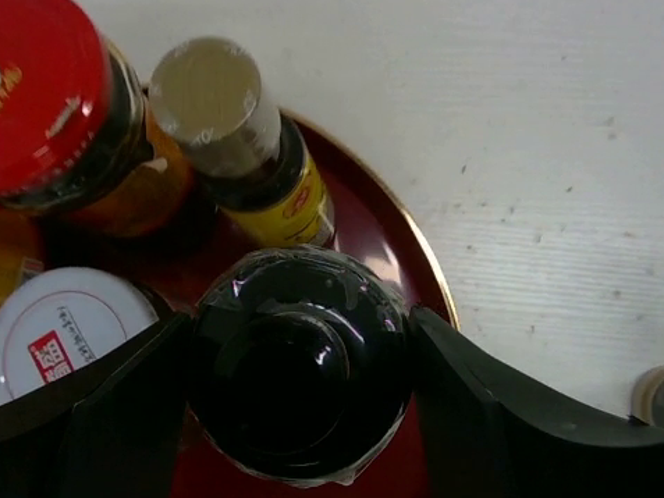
Quick sanity check: point [476, 409] more than 5 cm out from the camera? (yes/no) -> yes
What is the distance between the camera and point [142, 155]? (in centimetres) Tell me briefly. -> Maybe 19.2 cm.
How far does the camera sit from point [546, 381]? (in centimetres) Tell me briefly. -> About 26.2 cm.
